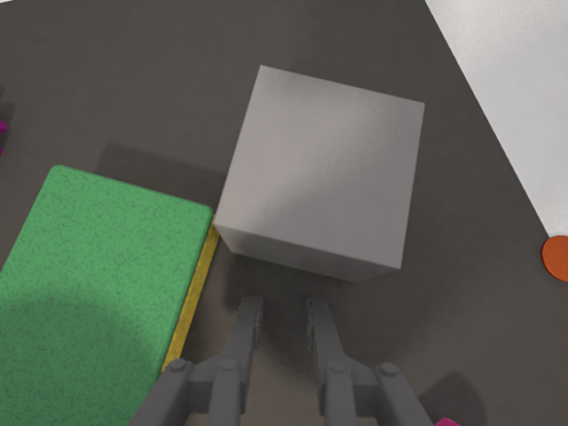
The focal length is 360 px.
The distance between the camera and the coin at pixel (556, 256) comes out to 16.9 centimeters.
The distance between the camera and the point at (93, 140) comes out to 17.6 centimeters.
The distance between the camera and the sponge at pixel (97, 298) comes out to 12.7 centimeters.
